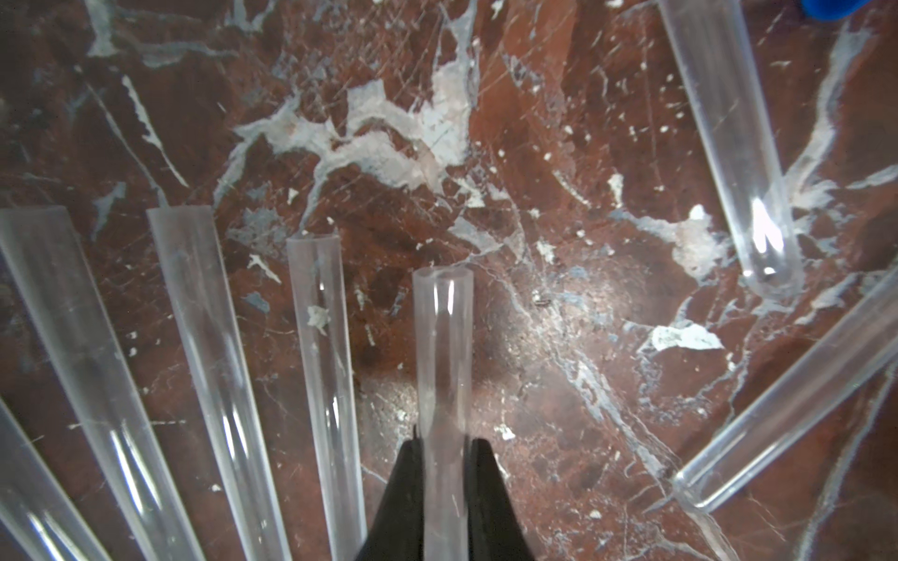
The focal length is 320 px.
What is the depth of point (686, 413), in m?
0.123
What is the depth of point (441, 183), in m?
0.101
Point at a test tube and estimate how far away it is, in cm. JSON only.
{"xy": [182, 226], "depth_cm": 9.9}
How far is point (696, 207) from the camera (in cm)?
10.5
